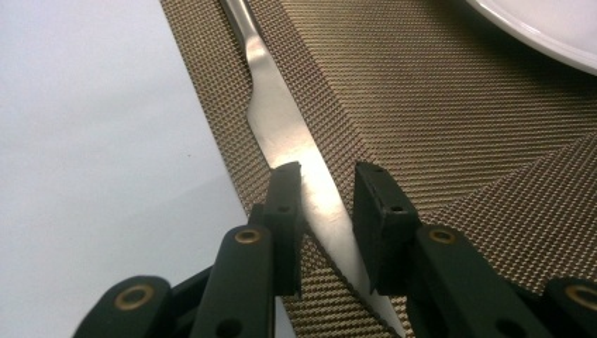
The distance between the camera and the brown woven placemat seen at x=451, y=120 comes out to 13.7 cm.
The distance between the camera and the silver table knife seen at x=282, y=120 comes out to 12.6 cm.
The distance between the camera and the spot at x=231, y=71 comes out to 13.6 cm.
